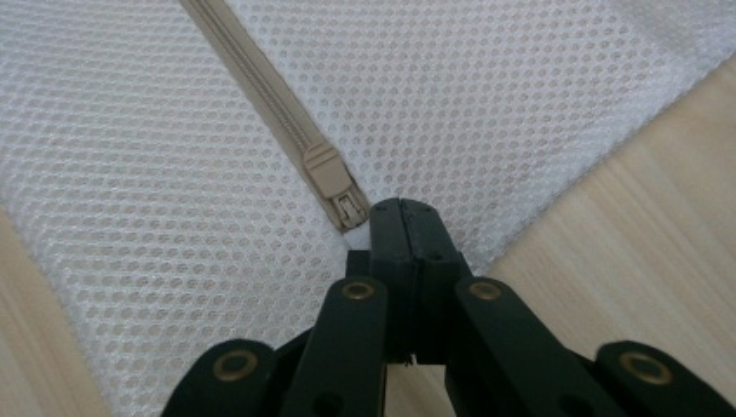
farther one between the point at (375, 285) and the bag at (521, 86) ... The bag at (521, 86)
the point at (141, 51) z-depth ... 0.132 metres
the zipper slider at (327, 178) camera range ... 0.120 metres
the point at (252, 58) depth (from camera) ... 0.128 metres
the point at (351, 124) z distance from camera ... 0.124 metres
